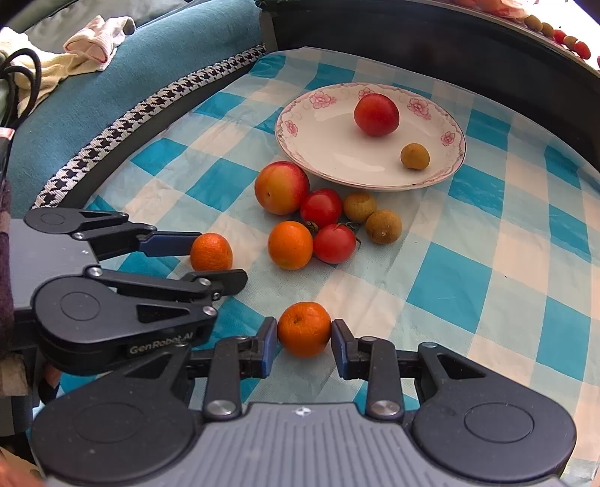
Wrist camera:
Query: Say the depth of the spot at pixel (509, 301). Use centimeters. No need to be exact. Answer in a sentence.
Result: From the viewpoint of this photo, the spot at pixel (509, 301) is 17 cm away.
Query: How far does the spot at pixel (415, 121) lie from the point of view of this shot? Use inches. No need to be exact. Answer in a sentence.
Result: Seen from the camera, the spot at pixel (415, 121) lies at a depth of 11 in.
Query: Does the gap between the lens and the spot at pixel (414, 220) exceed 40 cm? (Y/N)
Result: N.
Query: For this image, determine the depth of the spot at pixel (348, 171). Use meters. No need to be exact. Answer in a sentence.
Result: From the lens, the spot at pixel (348, 171) is about 0.24 m away.
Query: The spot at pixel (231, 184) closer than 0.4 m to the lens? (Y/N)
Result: Y.
